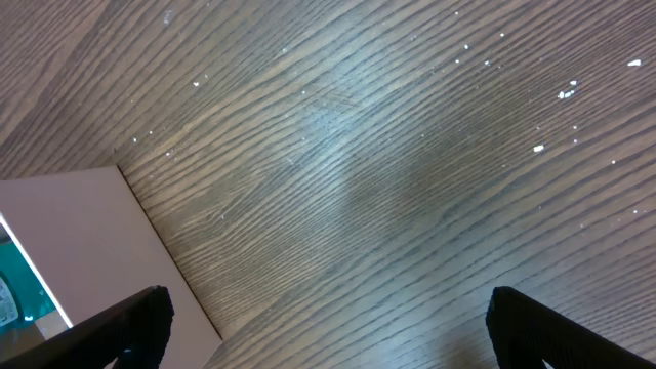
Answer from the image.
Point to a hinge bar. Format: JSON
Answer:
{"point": null}
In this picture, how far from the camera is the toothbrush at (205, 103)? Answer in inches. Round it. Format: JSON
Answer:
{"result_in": null}
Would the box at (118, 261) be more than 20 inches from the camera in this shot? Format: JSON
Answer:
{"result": false}
